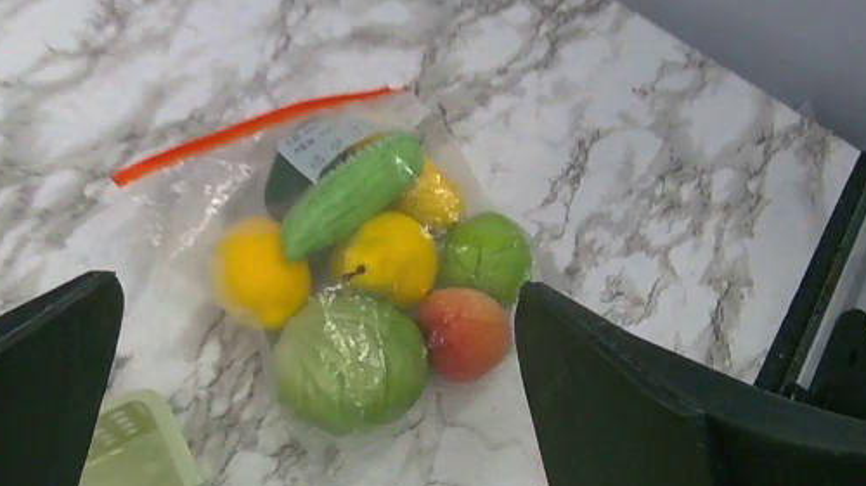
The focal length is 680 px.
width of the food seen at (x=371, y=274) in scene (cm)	6
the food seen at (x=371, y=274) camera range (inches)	17
